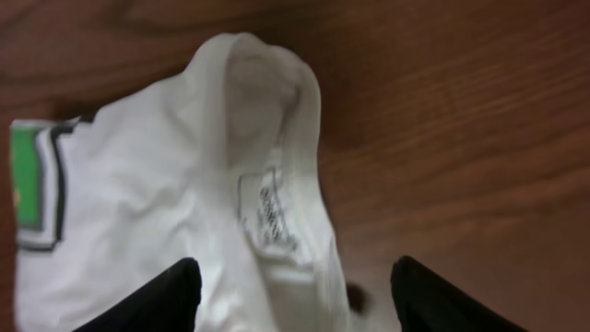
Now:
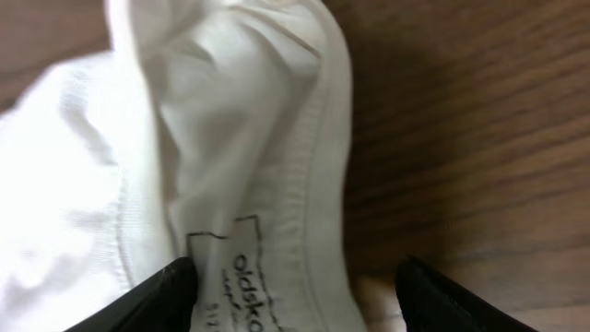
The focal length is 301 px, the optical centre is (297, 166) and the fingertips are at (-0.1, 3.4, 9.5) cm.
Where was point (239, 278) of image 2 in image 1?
[263, 199]
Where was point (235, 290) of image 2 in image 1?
[261, 209]
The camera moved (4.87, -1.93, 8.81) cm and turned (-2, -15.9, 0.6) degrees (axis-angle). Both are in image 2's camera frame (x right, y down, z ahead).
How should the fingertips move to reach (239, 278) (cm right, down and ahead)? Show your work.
Same point in image 1: (263, 199)
Lens distortion: small
Corrected for the turn = (263, 199) rotated by (2, 15.9, -0.6) degrees = (347, 188)
Disparity in x = 347 − 239 = 108 px
Pixels from centre = 347 − 297 = 50 px
Depth = (focal length × move right − pixels from centre × move ahead) / disparity = (301 × 4.87 − 50 × 8.81) / 108 = (1465.87 − 440.5) / 108 = 1025.37 / 108 = 9.5 cm
Right of the camera = (x − centre x) × depth / focal length = (239 − 297) × 9.5 / 301 = -1.8 cm
Down from the camera = (y − centre y) × depth / focal length = (278 − 166) × 9.5 / 301 = 3.5 cm
From the fingertips = (right, down, depth) − fingertips = (-1.8, 3.5, 9.5) − (-0.1, 3.4, 9.5) = (-1.7, 0.1, 0.0) cm
Between the fingers? yes
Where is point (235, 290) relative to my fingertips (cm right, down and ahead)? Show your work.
Same point in image 1: (261, 209)
Lens distortion: small
Corrected for the turn = (261, 209) rotated by (2, 15.9, -0.6) degrees = (345, 198)
Disparity in x = 345 − 235 = 110 px
Pixels from centre = 345 − 297 = 48 px
Depth = (focal length × move right − pixels from centre × move ahead) / disparity = (301 × 4.87 − 48 × 8.81) / 110 = (1465.87 − 422.88) / 110 = 1042.99 / 110 = 9.5 cm
Right of the camera = (x − centre x) × depth / focal length = (235 − 297) × 9.5 / 301 = -2.0 cm
Down from the camera = (y − centre y) × depth / focal length = (290 − 166) × 9.5 / 301 = 3.9 cm
From the fingertips = (right, down, depth) − fingertips = (-2.0, 3.9, 9.5) − (-0.1, 3.4, 9.5) = (-1.9, 0.5, 0.0) cm
Between the fingers? yes
